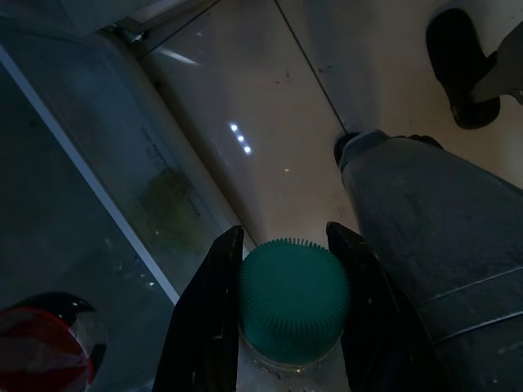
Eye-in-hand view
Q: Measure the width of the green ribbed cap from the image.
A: Approx. 2.6 cm
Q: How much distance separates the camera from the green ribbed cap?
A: Approx. 7.9 cm
